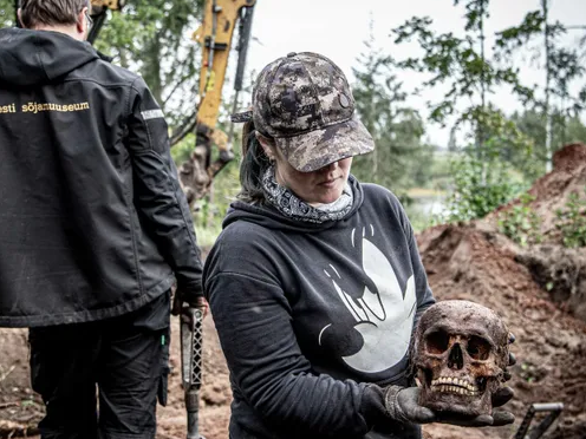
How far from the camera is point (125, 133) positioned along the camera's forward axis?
2.56 meters

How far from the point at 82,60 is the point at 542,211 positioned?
738 centimetres

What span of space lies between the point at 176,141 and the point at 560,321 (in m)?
4.56

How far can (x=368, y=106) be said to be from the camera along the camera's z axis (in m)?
16.0

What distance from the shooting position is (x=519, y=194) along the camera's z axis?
10795 millimetres

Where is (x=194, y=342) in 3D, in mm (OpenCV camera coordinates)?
(-473, 591, 3119)

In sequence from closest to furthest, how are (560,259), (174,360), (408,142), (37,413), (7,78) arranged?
(7,78), (37,413), (174,360), (560,259), (408,142)

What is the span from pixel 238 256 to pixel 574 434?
3627 mm

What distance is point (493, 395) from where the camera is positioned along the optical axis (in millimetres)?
1600

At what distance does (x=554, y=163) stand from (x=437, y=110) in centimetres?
201

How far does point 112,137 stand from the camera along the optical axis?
2.51 metres

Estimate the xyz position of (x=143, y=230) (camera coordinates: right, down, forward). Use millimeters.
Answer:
(-618, 46, 2684)

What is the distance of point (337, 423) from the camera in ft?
4.97

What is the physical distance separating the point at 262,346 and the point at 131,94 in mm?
1378

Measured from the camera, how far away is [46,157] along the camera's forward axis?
246cm

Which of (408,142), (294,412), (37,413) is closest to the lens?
(294,412)

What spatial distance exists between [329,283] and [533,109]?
14.3m

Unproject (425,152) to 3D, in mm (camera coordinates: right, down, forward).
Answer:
(4552, -2295, 23006)

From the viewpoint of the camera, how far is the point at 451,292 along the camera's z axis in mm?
7006

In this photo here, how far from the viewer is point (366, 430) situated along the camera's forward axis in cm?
154

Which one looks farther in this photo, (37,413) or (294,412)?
(37,413)

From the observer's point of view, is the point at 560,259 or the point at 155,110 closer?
the point at 155,110

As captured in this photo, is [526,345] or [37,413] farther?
[526,345]
